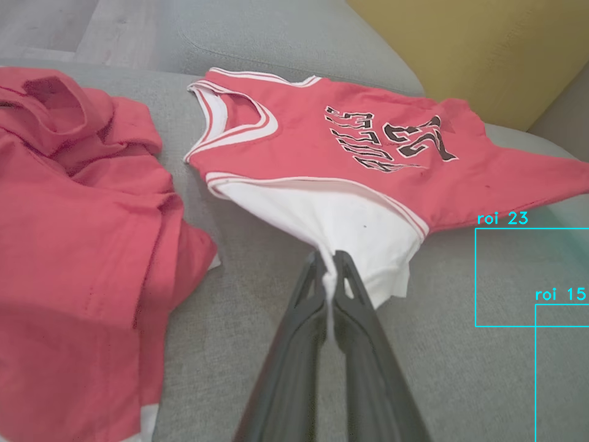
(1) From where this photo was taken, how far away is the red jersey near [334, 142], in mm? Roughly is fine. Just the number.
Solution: 290
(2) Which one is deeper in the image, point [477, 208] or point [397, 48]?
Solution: point [397, 48]
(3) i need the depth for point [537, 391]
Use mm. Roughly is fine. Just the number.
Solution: 195
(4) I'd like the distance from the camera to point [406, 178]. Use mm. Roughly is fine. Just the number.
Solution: 254
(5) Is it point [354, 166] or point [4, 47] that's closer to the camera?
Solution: point [354, 166]
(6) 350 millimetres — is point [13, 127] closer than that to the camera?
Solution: Yes
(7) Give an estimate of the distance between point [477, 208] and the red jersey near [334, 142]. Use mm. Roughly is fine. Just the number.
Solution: 144
